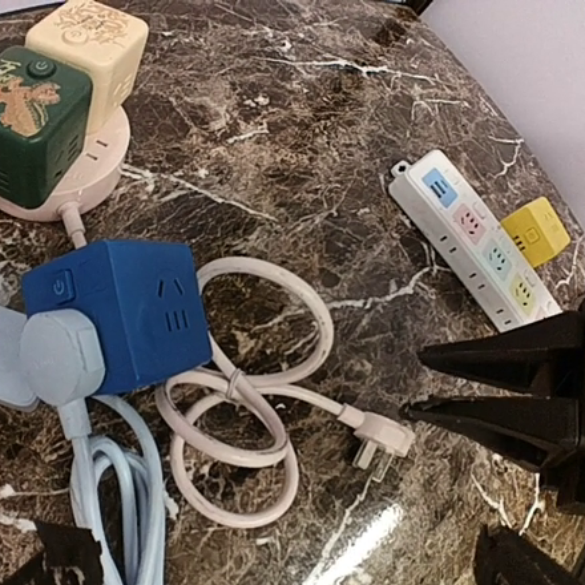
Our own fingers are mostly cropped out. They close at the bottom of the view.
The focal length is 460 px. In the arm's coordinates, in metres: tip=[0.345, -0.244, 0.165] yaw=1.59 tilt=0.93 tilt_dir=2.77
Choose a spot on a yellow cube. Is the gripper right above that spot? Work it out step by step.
Yellow cube: pixel (533, 226)
Going straight down, the gripper lands at: (163, 531)
Gap right in the picture ≈ 0.315 m
Gap up in the picture ≈ 0.258 m
Picture right, in the arm's axes = (cos(yaw), sin(yaw)) = (cos(1.59), sin(1.59)) = (-0.019, 1.000)
Picture up, in the arm's axes = (-sin(yaw), cos(yaw)) = (-1.000, -0.019)
Move = gap right × picture right + gap up × picture up = 0.315 × (-0.019, 1.000) + 0.258 × (-1.000, -0.019) = (-0.264, 0.310) m
Goal = tip + move = (0.345, -0.244) + (-0.264, 0.310) = (0.081, 0.066) m
Length of the move = √((-0.264)² + 0.310²) = 0.407 m
Lined up (within 0.02 m)? 0.407 ≥ 0.02, so no
